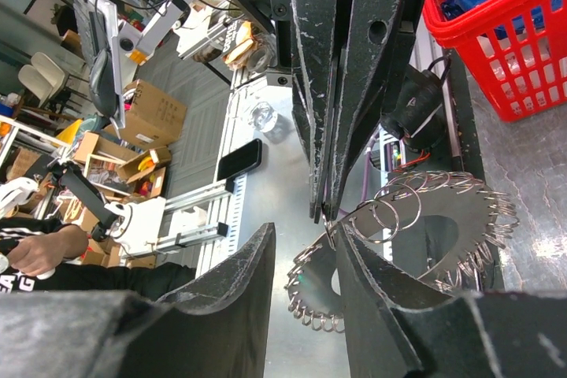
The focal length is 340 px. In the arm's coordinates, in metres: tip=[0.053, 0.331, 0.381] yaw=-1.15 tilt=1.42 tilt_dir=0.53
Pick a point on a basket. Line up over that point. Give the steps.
Basket: at (548, 50)
Going straight down, the gripper lands at: (479, 322)
Gap right in the image: about 0.153 m
Gap up in the image: about 0.242 m
Image right, in the arm's axes = (cos(yaw), sin(yaw)) = (cos(-1.15), sin(-1.15)) = (0.408, -0.913)
Image up, in the arm's axes = (-sin(yaw), cos(yaw)) = (0.913, 0.408)
Move = gap right * image right + gap up * image up = 0.153 * (0.408, -0.913) + 0.242 * (0.913, 0.408) = (0.283, -0.041) m
Target = tip + move = (0.053, 0.331) + (0.283, -0.041) = (0.336, 0.290) m
Length of the move = sqrt(0.283^2 + (-0.041)^2) = 0.286 m
Lined up to begin with (within 0.02 m)? 0.286 >= 0.02, so no
